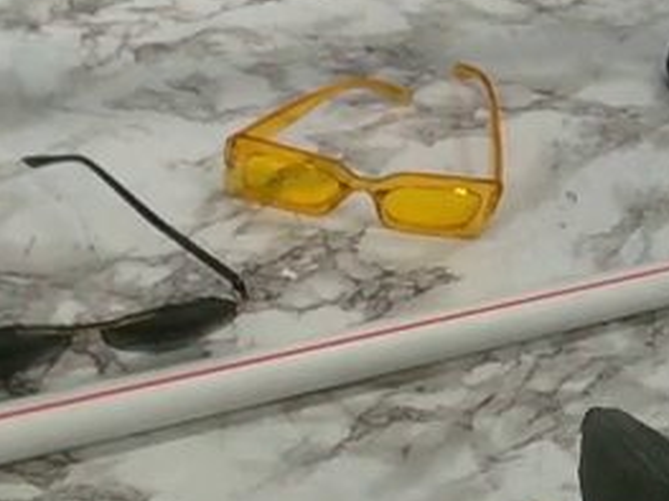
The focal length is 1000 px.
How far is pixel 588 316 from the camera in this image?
50.8 cm

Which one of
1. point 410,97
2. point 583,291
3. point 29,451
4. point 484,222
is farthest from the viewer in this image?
point 410,97

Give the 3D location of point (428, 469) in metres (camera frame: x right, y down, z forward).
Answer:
(0.043, 0.100, 0.452)

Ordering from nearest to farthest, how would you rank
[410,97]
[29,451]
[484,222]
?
[29,451], [484,222], [410,97]

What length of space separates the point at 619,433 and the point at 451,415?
347 millimetres

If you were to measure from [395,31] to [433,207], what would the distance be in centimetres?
17.7

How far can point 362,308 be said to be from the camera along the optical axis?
50.6 centimetres

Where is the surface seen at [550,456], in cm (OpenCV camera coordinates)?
(10.3, 9.8, 47.0)

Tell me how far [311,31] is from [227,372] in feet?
0.95

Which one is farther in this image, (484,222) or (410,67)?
(410,67)

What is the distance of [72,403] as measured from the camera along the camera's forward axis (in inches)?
16.09

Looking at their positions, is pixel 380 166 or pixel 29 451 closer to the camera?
pixel 29 451

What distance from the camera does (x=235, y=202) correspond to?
0.54 metres

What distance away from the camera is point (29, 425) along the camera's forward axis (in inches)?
15.76

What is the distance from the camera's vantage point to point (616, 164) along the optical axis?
617 mm

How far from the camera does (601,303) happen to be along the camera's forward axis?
508 millimetres

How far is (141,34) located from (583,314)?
12.33 inches

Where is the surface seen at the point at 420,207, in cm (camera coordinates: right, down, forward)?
(4.6, -2.2, 53.4)

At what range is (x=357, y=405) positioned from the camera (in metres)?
0.47

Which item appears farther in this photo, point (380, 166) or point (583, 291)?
point (380, 166)

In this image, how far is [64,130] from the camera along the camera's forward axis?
1.799 ft

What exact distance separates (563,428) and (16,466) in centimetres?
25.4

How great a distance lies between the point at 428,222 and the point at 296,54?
15.6 centimetres
